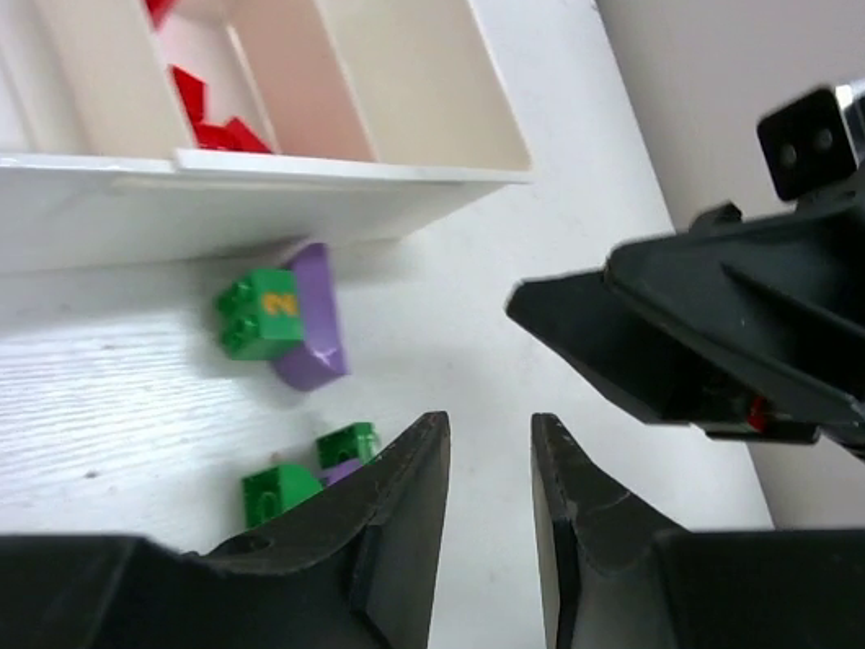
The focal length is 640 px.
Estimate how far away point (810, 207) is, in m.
0.186
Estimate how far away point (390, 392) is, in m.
0.340
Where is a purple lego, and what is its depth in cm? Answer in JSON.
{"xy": [314, 364], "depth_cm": 27.9}
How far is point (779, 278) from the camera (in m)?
0.181
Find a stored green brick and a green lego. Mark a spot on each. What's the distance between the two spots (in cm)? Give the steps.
Stored green brick: pixel (358, 441), depth ≈ 27.9 cm
Green lego: pixel (263, 330), depth ≈ 25.8 cm
Gap across the image ≈ 5.8 cm
Depth gap = 27.9 - 25.8 = 2.1 cm
Straight-line distance = √(gap across the image² + depth gap²) = √(5.8² + 2.1²) = 6.2 cm
